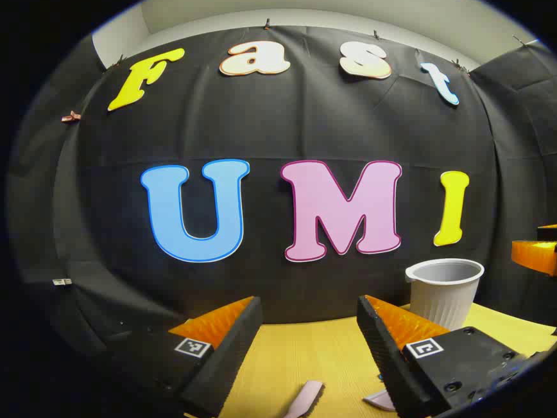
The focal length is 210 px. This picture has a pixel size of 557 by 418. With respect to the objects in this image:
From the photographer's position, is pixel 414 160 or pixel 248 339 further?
pixel 414 160

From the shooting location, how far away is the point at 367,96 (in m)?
0.525

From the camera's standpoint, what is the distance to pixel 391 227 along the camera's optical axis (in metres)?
0.544

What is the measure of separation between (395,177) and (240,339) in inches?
23.98

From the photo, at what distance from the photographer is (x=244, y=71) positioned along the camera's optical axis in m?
0.526

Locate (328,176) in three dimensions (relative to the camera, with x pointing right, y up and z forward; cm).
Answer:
(13.6, 10.0, 54.0)

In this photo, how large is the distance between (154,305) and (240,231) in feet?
1.674

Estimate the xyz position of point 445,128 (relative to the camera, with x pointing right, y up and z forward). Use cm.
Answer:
(61.0, 34.6, 51.9)

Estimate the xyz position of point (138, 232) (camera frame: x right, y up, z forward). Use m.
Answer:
(-0.460, -0.087, 0.555)

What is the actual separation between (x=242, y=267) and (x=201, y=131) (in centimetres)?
46.3

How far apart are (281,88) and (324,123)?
0.189m

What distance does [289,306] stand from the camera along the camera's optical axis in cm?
57.6

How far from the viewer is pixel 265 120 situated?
53.2cm

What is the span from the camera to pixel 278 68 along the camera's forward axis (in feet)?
1.709

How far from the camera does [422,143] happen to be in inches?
20.80

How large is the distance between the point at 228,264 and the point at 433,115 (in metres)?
0.911

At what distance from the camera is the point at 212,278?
567 millimetres

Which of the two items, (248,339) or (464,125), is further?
(464,125)

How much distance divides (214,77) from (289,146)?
1.308ft

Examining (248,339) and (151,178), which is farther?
(151,178)

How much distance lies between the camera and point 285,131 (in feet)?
1.743
